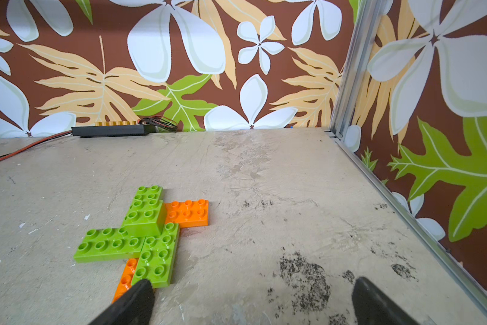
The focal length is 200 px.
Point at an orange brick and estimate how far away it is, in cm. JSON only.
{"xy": [186, 214], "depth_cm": 24.3}
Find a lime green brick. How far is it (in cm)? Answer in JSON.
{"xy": [154, 268], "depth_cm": 18.8}
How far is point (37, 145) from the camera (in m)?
0.391
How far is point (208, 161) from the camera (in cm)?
36.4
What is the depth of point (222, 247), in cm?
23.3
